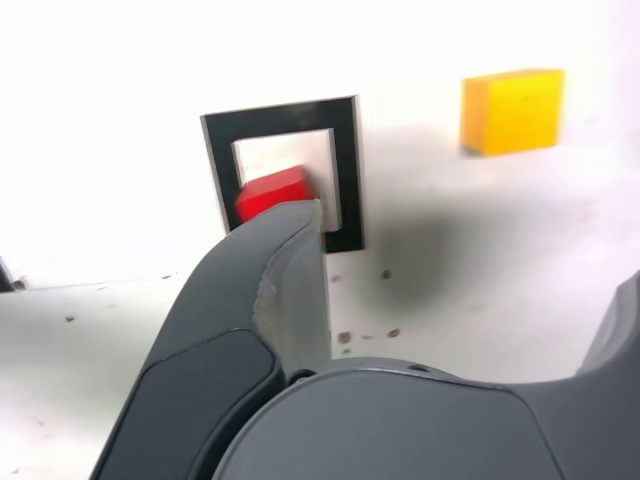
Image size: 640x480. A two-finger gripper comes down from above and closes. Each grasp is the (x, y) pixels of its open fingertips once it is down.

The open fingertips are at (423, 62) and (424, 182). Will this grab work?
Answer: No

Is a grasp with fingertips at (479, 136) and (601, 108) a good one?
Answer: No

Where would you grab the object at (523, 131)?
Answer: [[434, 102], [560, 127]]

